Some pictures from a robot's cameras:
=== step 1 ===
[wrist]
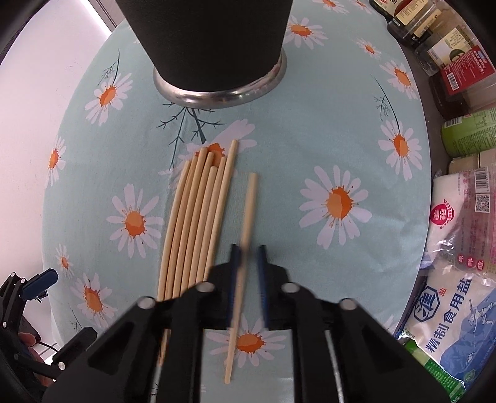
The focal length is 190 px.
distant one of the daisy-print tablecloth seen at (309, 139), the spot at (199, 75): the daisy-print tablecloth seen at (309, 139)
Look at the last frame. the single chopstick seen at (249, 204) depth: 12.8 cm
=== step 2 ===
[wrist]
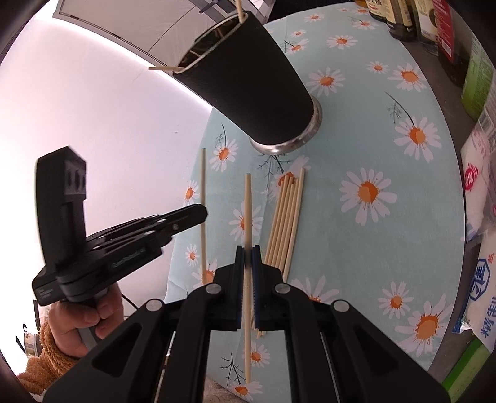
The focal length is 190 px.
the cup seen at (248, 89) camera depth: 15.4 cm
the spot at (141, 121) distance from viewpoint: 117.5 cm
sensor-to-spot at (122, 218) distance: 116.2 cm
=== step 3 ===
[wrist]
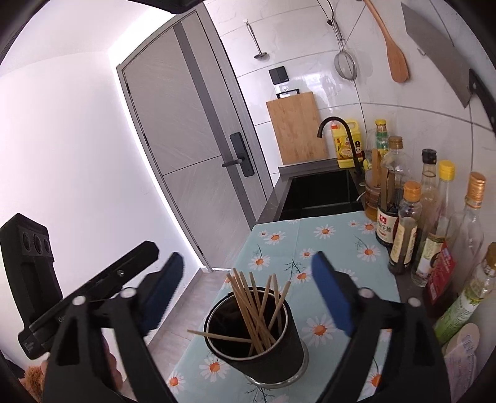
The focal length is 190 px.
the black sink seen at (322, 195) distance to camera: 96.1 cm
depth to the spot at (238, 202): 132.3 cm
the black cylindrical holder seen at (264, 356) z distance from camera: 14.4 cm
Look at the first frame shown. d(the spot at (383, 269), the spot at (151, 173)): 20.7 cm
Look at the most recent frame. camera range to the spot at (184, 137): 120.5 cm
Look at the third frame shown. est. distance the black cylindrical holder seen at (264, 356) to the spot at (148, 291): 14.4 cm
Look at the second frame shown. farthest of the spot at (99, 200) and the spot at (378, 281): the spot at (99, 200)
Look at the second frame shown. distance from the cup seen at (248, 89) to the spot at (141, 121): 139.2 cm
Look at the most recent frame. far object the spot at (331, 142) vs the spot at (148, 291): the spot at (331, 142)
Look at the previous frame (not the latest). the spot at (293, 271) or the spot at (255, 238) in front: the spot at (293, 271)
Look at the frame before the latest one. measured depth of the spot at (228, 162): 30.1 cm
